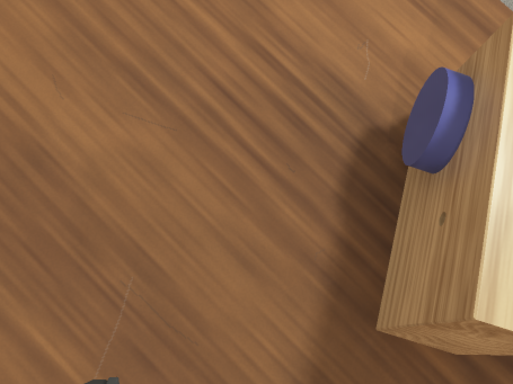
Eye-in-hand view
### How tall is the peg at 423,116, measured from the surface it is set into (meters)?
0.009 metres

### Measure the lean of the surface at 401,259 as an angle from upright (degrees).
0 deg

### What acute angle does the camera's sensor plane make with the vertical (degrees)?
73 deg

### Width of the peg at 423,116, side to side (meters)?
0.036 metres

